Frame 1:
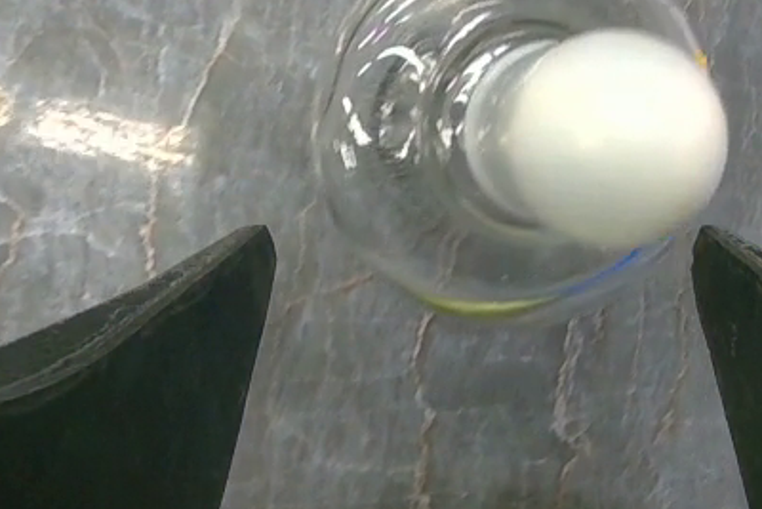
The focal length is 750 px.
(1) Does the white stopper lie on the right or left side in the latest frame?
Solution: Right.
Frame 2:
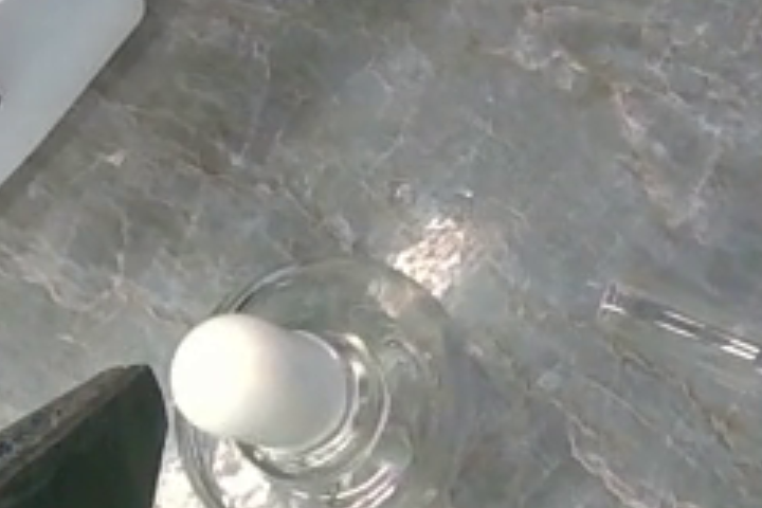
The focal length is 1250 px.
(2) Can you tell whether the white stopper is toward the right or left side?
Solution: Left.
